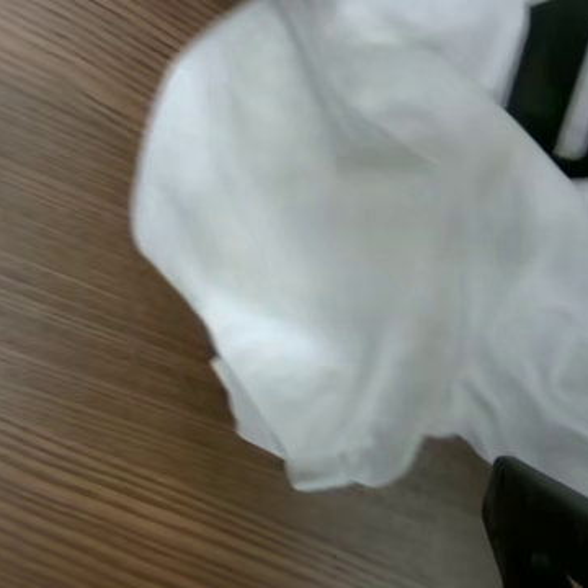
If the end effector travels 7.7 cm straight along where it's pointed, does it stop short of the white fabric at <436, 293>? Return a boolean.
true

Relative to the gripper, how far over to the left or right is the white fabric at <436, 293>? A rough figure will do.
8 cm right

